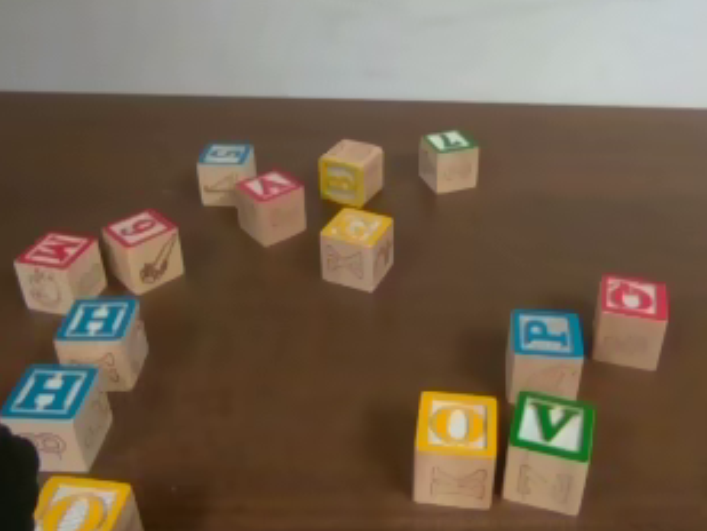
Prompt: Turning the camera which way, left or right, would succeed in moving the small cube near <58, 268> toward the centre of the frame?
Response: Left.

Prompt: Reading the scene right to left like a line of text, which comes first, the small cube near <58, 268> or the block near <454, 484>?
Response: The block.

